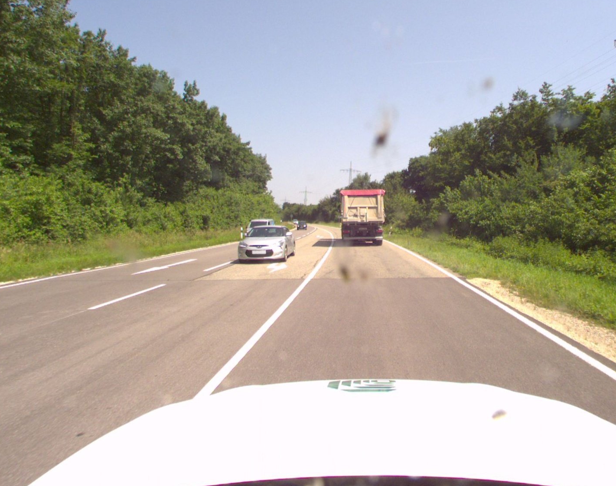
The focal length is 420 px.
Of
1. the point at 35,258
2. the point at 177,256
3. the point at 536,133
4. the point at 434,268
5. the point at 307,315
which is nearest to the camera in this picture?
the point at 307,315

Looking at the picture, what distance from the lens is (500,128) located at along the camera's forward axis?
1351 inches

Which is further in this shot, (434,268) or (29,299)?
(434,268)

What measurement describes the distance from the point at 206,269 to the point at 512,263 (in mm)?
9736

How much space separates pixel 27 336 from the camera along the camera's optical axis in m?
6.40

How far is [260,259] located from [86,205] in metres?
13.7

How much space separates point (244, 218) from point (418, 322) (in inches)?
1969

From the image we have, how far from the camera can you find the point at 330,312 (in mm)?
7200

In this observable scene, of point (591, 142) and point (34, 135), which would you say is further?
point (34, 135)

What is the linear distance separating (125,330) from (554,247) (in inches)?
512

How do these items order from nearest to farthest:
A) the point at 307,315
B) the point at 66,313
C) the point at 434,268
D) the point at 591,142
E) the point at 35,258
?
the point at 307,315 < the point at 66,313 < the point at 434,268 < the point at 35,258 < the point at 591,142

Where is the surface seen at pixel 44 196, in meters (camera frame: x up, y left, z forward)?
(2.13, 11.59, 20.27)

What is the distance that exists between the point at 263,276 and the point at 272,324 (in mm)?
5517

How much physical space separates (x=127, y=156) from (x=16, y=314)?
35295 millimetres

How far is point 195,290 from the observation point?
9.95m

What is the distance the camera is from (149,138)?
3860 cm

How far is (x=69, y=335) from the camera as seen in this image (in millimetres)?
6328

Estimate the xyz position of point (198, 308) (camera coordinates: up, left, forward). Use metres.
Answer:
(-1.15, 1.90, 7.93)

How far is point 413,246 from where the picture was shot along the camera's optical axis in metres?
22.6

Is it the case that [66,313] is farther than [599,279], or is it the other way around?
[599,279]

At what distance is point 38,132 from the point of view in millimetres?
41190

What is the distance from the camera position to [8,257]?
15899mm

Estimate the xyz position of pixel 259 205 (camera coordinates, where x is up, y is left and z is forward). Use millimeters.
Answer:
(6181, 7444, 70022)
